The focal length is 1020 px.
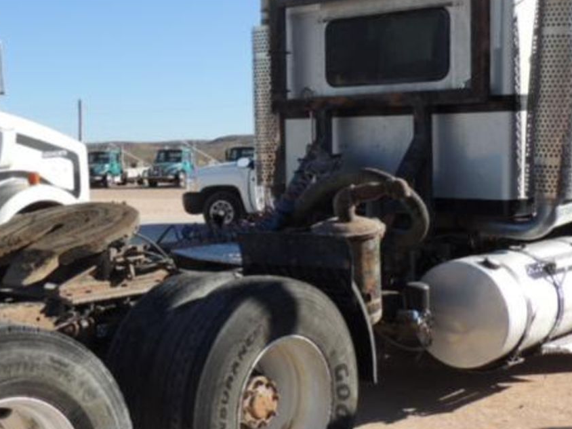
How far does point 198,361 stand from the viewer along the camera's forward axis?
4203 millimetres

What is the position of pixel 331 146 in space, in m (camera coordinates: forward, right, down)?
(7.48, 0.32, -0.49)

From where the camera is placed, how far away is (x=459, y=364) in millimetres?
6419

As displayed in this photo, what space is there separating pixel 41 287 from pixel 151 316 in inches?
27.6

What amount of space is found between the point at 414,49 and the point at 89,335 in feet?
11.3

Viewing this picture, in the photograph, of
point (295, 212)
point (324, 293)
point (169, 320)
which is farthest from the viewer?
point (295, 212)

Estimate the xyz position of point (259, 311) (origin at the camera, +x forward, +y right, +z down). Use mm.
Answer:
(4462, -116, 424)

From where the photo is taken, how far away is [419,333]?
6098 mm

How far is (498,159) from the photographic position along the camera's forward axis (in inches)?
270

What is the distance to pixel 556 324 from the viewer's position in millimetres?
6817

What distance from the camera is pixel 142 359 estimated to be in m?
4.29

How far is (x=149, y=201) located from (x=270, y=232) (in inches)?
973

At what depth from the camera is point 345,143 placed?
24.7 feet

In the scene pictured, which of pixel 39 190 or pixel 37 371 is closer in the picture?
pixel 37 371

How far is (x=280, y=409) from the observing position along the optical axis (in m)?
4.84

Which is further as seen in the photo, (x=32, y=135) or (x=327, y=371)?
(x=32, y=135)

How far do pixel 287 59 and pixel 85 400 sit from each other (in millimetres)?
4476

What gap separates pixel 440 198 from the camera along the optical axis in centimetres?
715

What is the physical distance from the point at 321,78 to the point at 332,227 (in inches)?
86.0

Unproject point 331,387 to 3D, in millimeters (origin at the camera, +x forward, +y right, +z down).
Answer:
(4856, 211, 819)

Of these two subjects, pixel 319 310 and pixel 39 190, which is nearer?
pixel 319 310

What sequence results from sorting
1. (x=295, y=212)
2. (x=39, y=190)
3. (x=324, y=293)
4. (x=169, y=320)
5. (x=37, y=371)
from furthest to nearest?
(x=39, y=190)
(x=295, y=212)
(x=324, y=293)
(x=169, y=320)
(x=37, y=371)

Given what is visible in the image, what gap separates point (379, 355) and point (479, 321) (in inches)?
31.8
